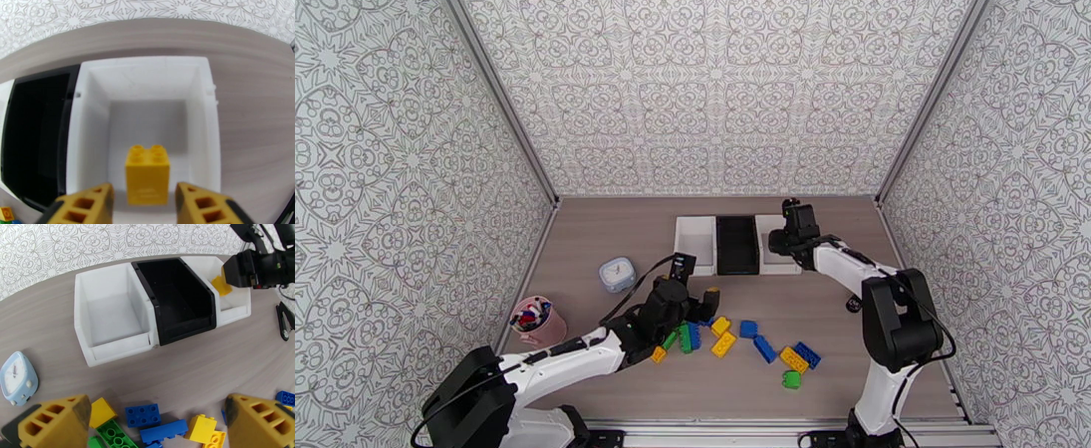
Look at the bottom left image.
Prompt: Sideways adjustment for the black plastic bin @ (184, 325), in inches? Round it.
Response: Right: 2 in

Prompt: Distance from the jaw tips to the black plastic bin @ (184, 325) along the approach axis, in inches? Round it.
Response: 7 in

